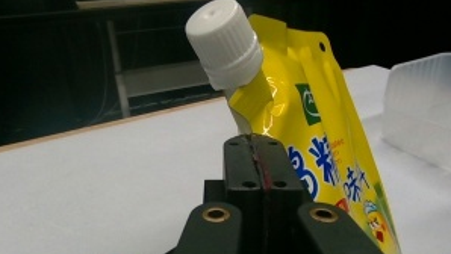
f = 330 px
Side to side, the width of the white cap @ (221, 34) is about 2.0 centimetres.
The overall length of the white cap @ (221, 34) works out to 3.2 centimetres.
